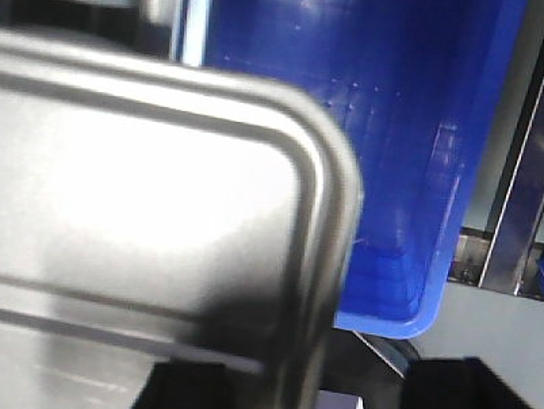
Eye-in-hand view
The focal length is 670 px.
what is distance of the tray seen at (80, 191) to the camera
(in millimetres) 121 millimetres
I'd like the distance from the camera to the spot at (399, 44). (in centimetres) 60.3 centimetres
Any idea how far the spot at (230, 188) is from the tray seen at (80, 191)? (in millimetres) 27 millimetres
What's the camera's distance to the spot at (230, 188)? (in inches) 4.7 inches
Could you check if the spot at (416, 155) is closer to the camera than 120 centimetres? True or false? true
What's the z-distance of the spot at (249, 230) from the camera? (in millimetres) 119 millimetres
